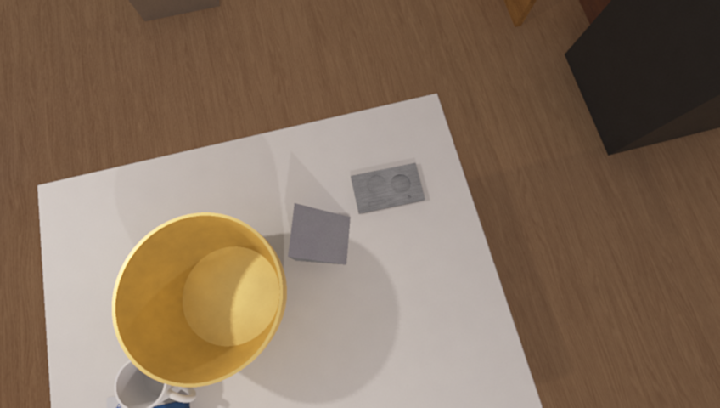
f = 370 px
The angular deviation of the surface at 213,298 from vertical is 90°.
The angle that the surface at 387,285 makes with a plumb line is 90°.
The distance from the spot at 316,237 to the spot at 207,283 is 21.1 centimeters.
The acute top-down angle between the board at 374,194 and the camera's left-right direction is 12°.
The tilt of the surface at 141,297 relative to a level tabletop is 81°.
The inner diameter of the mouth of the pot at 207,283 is 22.5 centimeters.
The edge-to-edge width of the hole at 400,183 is 3.7 centimeters.
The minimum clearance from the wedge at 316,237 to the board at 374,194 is 1.6 centimeters.
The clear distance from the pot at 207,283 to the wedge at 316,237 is 1.4 centimeters.
